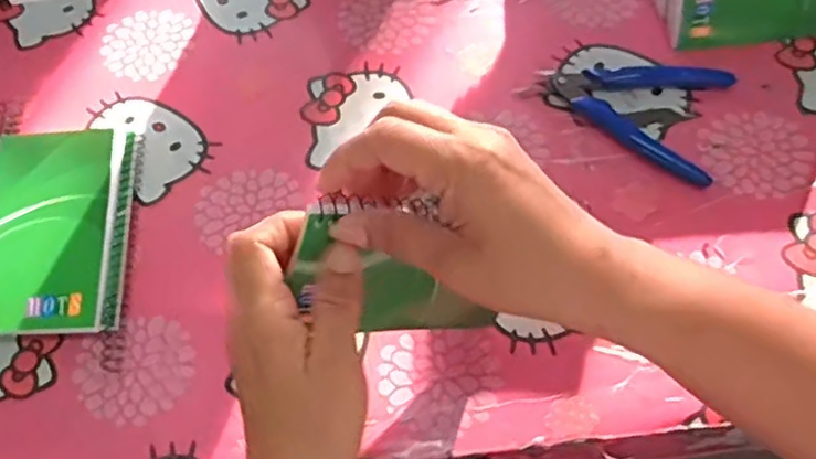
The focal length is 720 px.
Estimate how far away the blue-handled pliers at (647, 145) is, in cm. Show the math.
Opposite edges: (547, 77), (711, 184)
Physical size across the line of sight ~ 12.7 cm
Size in the image = sqrt((711 - 547)**2 + (184 - 77)**2) = 196 px
Depth = focal length * physical size / size in the image = 720 * 12.7 / 196 = 46.7 cm
